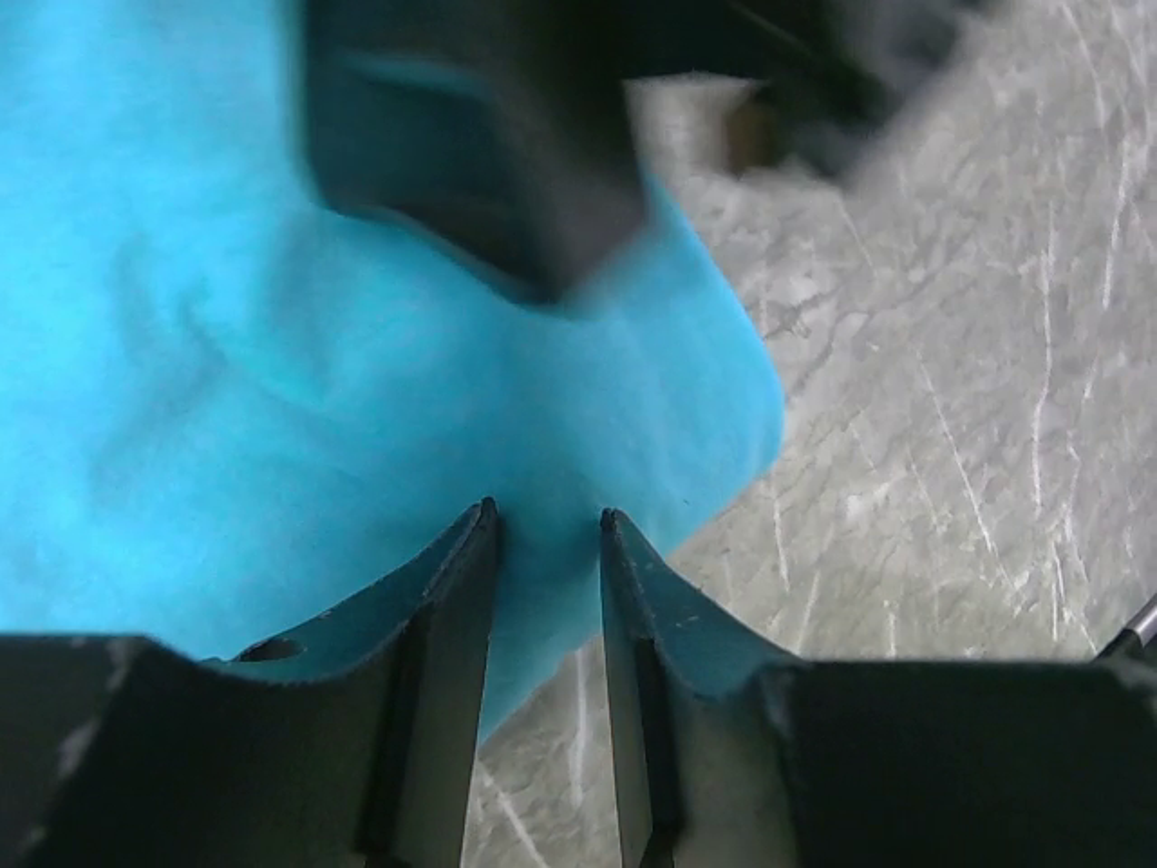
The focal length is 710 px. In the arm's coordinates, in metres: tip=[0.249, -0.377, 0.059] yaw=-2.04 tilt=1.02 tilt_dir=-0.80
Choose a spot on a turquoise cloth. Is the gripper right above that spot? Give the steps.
Turquoise cloth: at (263, 389)
Where the gripper would land: (523, 519)
Offset right in the picture ≈ -0.055 m
Offset up in the picture ≈ 0.026 m
Picture right, in the arm's axes = (cos(yaw), sin(yaw)) = (cos(-2.04), sin(-2.04)) = (-0.452, -0.892)
Picture up, in the arm's axes = (-sin(yaw), cos(yaw)) = (0.892, -0.452)
Move = offset right * picture right + offset up * picture up = -0.055 * (-0.452, -0.892) + 0.026 * (0.892, -0.452) = (0.048, 0.037) m
Target = tip + move = (0.249, -0.377) + (0.048, 0.037) = (0.297, -0.340) m
Length of the move = sqrt(0.048^2 + 0.037^2) = 0.061 m
Lined up (within 0.02 m)? 0.061 >= 0.02, so no
